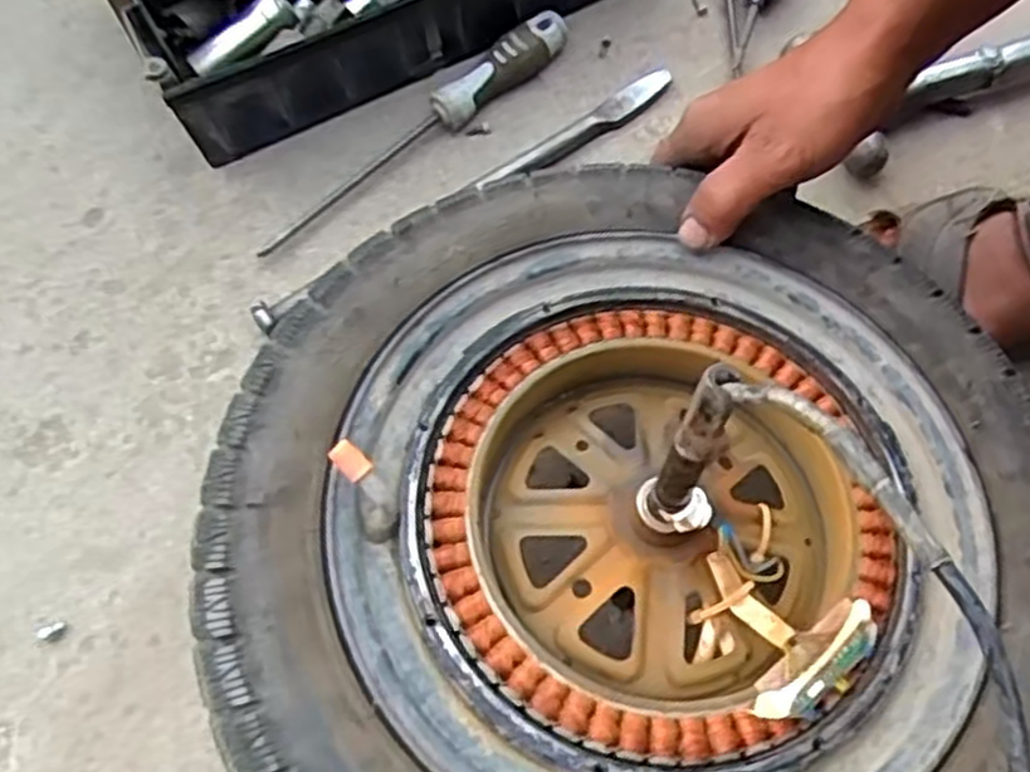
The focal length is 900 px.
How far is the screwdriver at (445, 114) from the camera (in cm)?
59.5
